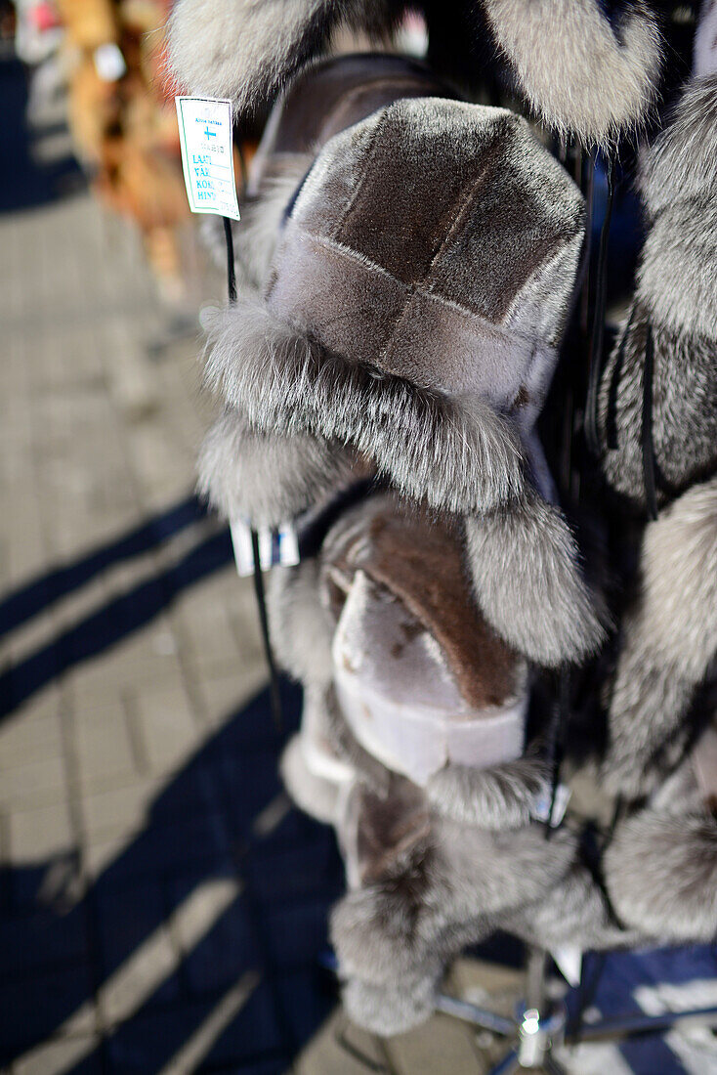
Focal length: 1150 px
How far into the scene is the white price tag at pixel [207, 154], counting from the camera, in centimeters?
73.0
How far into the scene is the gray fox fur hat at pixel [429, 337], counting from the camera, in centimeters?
69.5
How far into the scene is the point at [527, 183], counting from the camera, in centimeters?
68.5
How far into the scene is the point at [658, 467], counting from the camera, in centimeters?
79.5
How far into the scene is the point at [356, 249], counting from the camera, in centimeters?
69.1
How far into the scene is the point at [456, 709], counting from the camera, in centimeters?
78.9
